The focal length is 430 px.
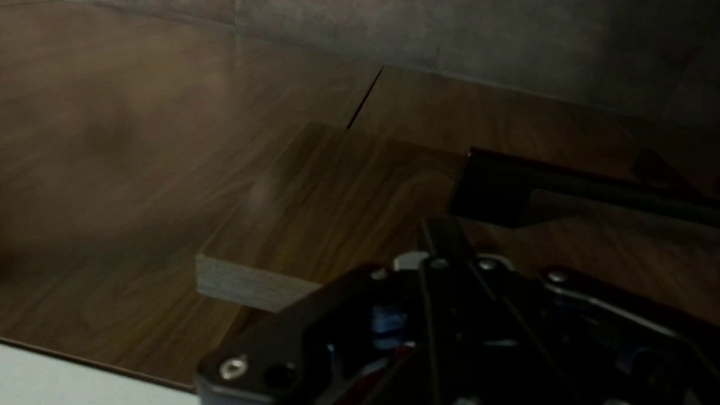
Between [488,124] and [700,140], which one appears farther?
[700,140]

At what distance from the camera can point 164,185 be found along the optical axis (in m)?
0.36

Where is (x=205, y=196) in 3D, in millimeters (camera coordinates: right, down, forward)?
(-129, -5, 356)

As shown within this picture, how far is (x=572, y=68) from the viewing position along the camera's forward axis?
0.85 m

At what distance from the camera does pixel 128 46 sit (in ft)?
2.35

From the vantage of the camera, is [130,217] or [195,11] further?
[195,11]

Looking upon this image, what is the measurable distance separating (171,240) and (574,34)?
834 millimetres

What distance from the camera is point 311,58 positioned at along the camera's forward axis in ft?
2.79

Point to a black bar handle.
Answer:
(493,190)

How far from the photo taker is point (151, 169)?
1.253 feet

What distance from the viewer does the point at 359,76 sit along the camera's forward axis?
79.2 centimetres

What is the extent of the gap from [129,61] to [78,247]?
469 millimetres

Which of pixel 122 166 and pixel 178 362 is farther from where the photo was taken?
pixel 122 166

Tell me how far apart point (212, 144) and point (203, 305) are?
237 millimetres

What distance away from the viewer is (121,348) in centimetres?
21.8

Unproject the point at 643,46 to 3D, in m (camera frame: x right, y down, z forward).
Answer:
(0.540, -0.297, 0.815)

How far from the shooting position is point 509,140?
0.60 m

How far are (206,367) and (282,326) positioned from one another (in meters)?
0.02
